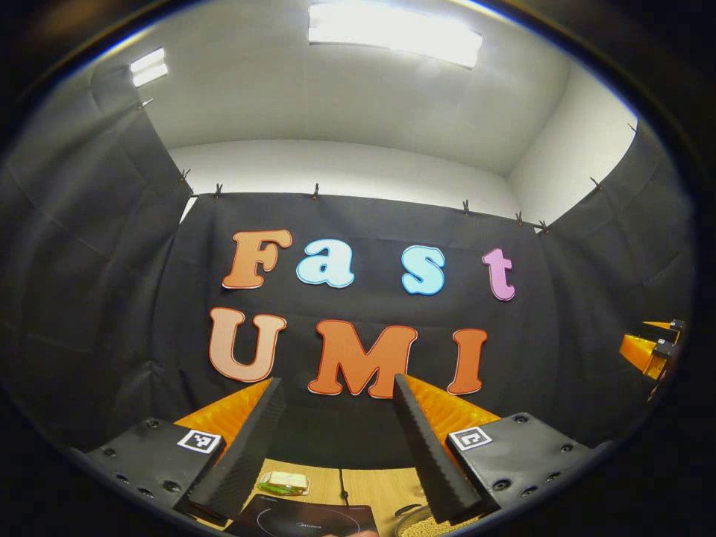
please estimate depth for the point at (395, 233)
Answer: The point at (395, 233) is at a depth of 104.9 cm.
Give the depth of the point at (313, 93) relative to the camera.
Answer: The point at (313, 93) has a depth from the camera of 147.1 cm.
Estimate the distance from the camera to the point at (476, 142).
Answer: The camera's distance to the point at (476, 142) comes out to 183.6 cm.
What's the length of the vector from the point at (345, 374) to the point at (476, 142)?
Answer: The distance from the point at (345, 374) to the point at (476, 142) is 247.6 cm.
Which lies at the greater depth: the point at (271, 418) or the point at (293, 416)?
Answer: Looking at the point at (271, 418) and the point at (293, 416), the one further back is the point at (293, 416).
